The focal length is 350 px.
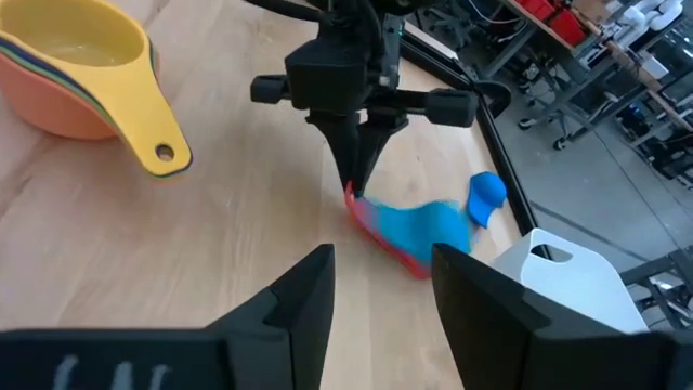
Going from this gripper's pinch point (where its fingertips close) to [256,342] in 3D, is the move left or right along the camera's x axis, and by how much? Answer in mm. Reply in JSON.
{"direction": "left", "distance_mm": 22}

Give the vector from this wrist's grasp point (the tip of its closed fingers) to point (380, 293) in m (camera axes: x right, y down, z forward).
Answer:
(0.016, 0.061, 0.182)

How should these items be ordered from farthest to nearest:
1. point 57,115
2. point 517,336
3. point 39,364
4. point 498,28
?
point 498,28 > point 57,115 > point 517,336 > point 39,364

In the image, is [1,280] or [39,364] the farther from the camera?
[1,280]

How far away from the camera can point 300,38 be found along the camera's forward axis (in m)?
0.457

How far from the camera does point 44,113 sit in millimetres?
204

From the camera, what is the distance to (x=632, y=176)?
4.304 m

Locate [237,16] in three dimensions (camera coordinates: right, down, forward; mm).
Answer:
(-129, -211, 408)

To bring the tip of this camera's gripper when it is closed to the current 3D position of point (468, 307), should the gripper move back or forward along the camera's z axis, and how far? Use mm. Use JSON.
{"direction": "back", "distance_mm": 29}

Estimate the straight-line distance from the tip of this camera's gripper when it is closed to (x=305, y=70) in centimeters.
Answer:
15.3

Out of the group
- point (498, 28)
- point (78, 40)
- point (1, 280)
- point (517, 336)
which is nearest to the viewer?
point (517, 336)

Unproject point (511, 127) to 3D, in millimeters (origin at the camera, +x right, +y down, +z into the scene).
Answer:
(1484, -634, 3168)

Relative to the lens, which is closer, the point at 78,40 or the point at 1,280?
the point at 1,280

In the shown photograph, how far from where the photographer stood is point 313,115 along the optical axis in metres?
0.282

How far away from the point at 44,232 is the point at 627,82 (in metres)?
4.088

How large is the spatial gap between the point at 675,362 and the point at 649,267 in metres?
2.801

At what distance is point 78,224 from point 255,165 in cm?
13.0

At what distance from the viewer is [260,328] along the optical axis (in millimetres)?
58

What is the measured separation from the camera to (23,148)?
20.9 centimetres

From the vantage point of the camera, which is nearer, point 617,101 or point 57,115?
point 57,115

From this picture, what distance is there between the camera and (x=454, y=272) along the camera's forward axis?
8.7 cm

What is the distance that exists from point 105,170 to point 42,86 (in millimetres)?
58

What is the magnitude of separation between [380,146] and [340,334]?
0.151 meters

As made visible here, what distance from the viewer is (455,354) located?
0.088m

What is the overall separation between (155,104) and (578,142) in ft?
15.401

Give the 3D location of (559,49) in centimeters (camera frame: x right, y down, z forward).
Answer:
(197.5, -138.3, 324.7)

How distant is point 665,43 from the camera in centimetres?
325.2
